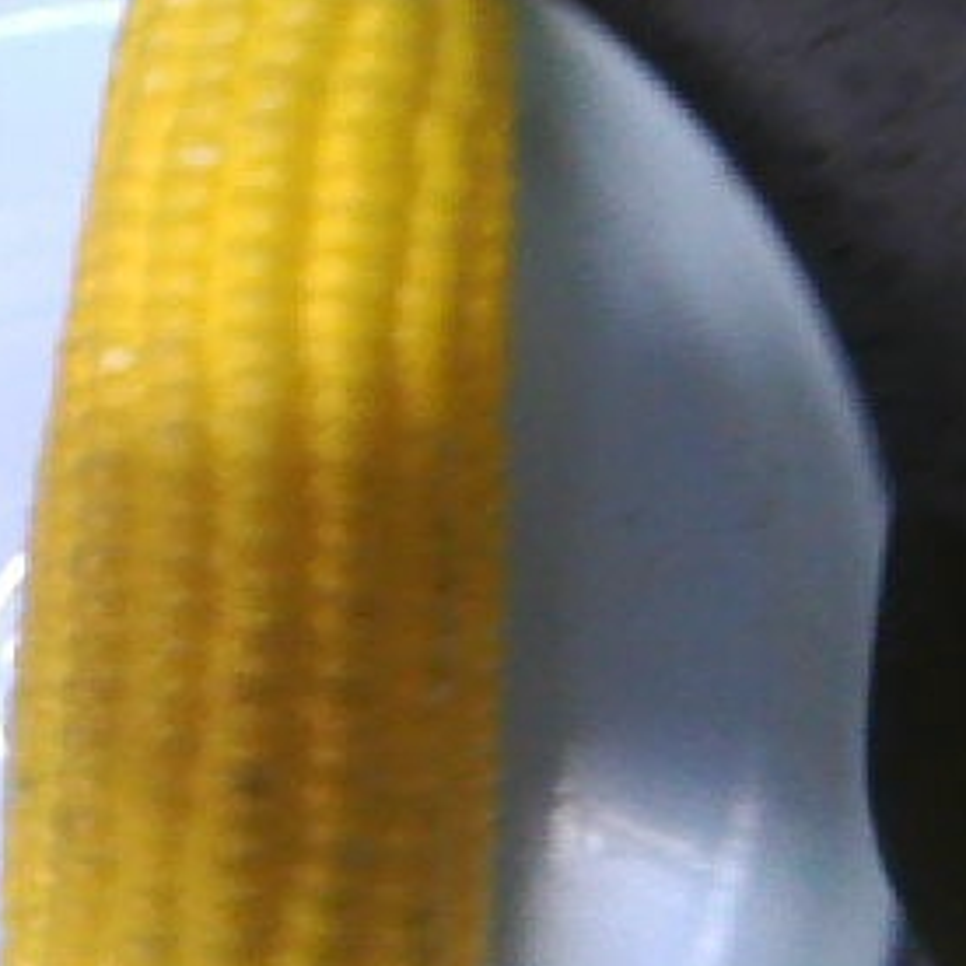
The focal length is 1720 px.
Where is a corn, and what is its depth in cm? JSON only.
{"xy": [253, 768], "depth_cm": 14.5}
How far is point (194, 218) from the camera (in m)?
0.154
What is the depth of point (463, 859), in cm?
15.4
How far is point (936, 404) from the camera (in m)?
0.185
